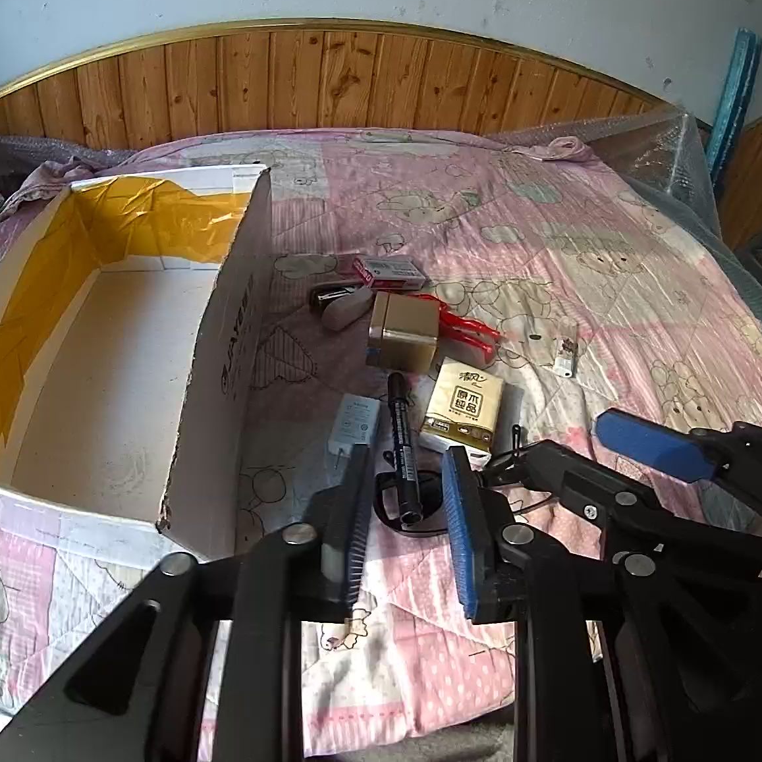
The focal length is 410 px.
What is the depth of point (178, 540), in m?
0.13
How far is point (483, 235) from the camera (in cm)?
50.8
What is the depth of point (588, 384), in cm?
36.6
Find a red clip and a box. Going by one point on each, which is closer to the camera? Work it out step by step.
Red clip: pixel (460, 329), depth ≈ 39.1 cm
Box: pixel (464, 400), depth ≈ 30.3 cm
Compare the depths: 30.3 < 39.1
Answer: box
